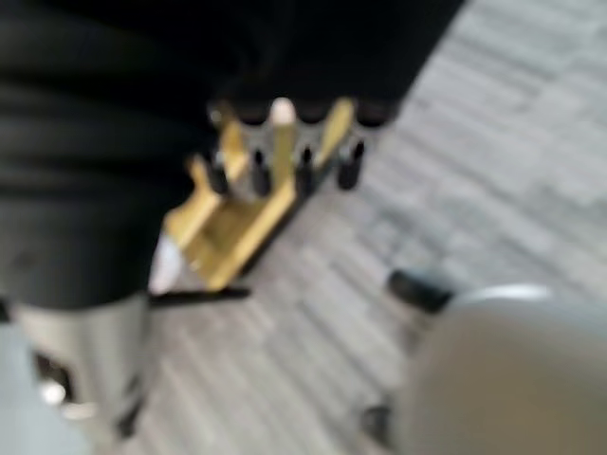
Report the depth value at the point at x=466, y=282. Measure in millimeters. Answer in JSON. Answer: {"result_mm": 559}
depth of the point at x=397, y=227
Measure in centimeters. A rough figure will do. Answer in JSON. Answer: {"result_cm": 61}
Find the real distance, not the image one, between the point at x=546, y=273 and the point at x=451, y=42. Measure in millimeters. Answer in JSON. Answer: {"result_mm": 511}
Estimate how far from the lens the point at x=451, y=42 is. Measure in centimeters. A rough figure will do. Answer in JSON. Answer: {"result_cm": 65}
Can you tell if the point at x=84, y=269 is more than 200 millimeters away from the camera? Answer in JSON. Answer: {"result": false}
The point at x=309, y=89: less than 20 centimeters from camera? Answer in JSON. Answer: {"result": true}
